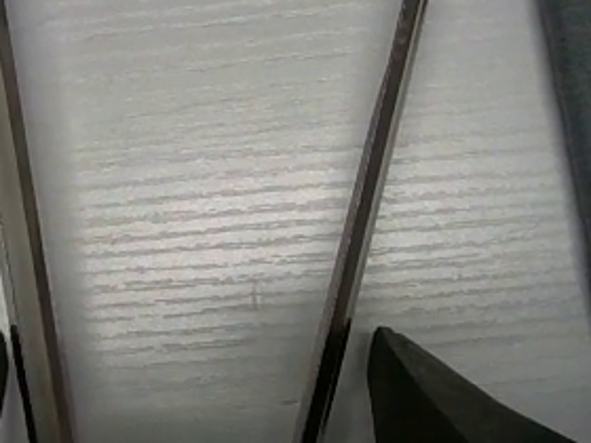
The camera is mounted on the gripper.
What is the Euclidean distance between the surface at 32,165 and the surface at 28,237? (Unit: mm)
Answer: 14
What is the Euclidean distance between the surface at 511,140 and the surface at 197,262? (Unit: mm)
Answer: 63
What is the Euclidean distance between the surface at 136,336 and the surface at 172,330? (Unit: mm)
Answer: 7
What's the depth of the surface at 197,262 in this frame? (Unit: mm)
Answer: 155
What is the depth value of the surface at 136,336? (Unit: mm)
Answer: 153
